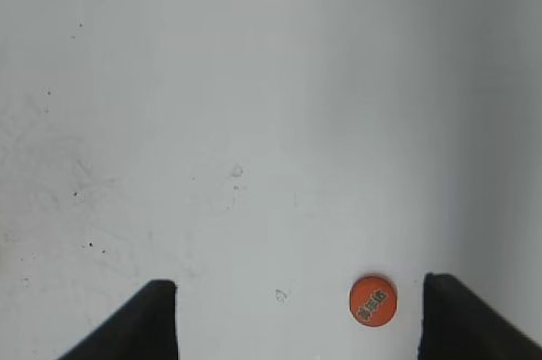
<question>What is the lateral distance, with direction, from the gripper tips to the cap at pixel x=372, y=298, in mm? Return JSON. Positive means right.</question>
<answer>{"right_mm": 47}</answer>
<question>Looking at this photo, what's the depth of the cap at pixel x=372, y=298, in mm? Return JSON.</question>
<answer>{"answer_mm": 330}</answer>
